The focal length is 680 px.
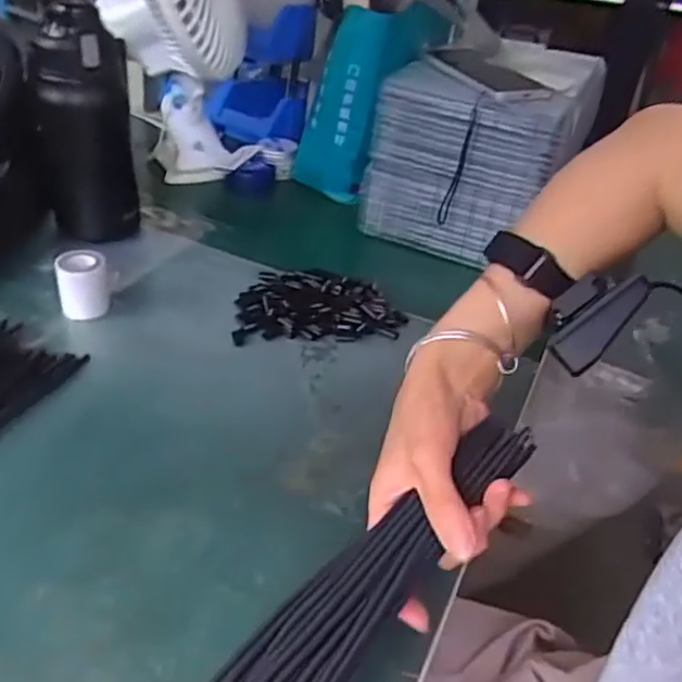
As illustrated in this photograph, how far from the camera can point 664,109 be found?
16.66 inches

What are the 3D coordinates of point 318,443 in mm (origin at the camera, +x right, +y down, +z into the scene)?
(-18, 82, 543)

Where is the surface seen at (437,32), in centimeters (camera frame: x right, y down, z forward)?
(11.5, -37.0, 81.1)

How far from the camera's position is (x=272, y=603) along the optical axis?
416 mm

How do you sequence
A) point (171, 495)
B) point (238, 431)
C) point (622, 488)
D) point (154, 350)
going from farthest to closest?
1. point (622, 488)
2. point (154, 350)
3. point (238, 431)
4. point (171, 495)

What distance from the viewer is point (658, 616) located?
289mm

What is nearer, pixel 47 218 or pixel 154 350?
pixel 154 350

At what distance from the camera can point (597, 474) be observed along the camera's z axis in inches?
35.72

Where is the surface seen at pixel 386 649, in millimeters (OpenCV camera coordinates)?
(26, 179, 393)

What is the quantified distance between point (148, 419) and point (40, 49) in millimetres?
397

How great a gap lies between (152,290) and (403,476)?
1.359ft

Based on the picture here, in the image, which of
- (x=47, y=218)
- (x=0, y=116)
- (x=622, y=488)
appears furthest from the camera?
(x=622, y=488)

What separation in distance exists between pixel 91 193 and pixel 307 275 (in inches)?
10.73

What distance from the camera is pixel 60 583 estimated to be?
1.367ft

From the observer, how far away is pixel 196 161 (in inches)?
37.04

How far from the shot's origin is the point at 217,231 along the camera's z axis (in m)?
0.833

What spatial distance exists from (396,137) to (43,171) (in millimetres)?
392

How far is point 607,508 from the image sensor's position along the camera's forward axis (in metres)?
0.907

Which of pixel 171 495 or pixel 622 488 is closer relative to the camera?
pixel 171 495

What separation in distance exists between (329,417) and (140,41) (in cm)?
55.2

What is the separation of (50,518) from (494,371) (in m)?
0.312

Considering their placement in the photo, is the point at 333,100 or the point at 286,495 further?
the point at 333,100

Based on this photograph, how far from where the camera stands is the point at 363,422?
0.565 metres
